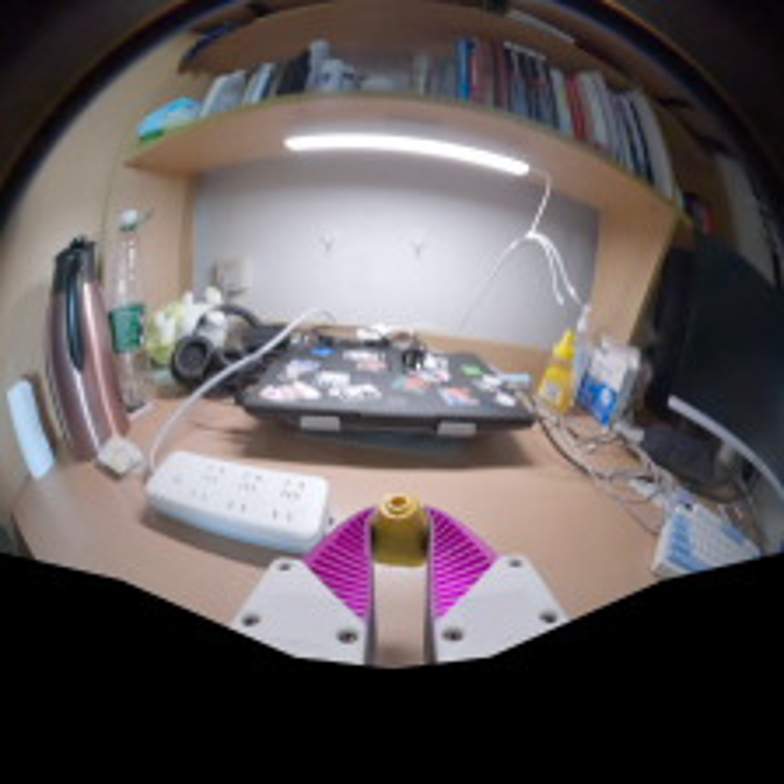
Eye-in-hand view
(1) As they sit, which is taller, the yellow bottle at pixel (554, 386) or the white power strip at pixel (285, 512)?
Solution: the yellow bottle
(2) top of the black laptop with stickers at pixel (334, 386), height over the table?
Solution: approx. 62 mm
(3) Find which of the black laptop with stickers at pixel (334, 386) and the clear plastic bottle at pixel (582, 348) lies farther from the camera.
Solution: the clear plastic bottle
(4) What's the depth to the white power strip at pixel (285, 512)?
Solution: approx. 223 mm
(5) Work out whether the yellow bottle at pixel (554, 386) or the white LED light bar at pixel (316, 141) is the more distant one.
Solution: the yellow bottle
